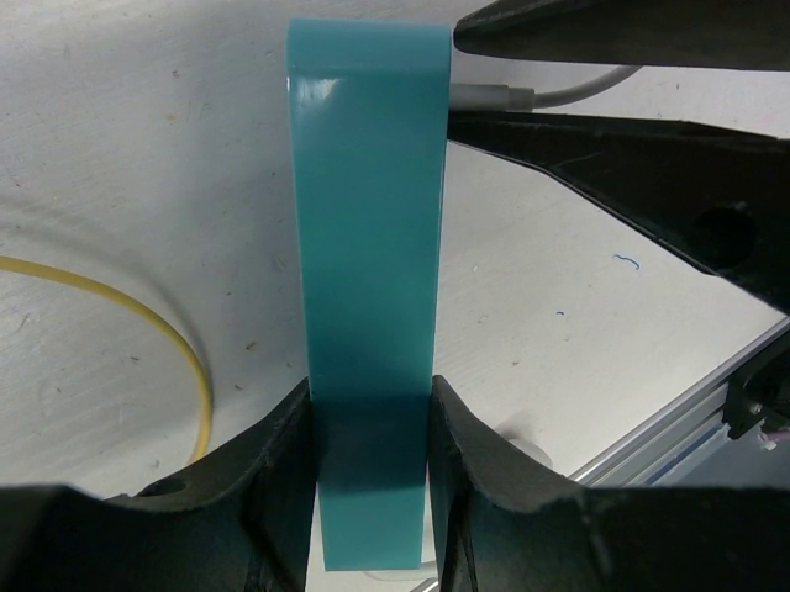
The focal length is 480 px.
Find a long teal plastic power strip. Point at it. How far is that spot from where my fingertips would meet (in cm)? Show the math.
Where the fingertips would meet: at (376, 379), depth ≈ 14.8 cm
Long teal plastic power strip: at (368, 83), depth ≈ 9.2 cm
Forward = object depth - fingertip depth = 9.2 - 14.8 = -5.6 cm
Right of the fingertips ≈ 0.2 cm
Down from the fingertips ≈ -6.6 cm
Distance = √(forward² + right² + down²) = √((-5.6)² + 0.2² + (-6.6)²) = 8.7 cm
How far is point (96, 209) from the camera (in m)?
0.120
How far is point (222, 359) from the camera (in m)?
0.153
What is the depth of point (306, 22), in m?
0.092
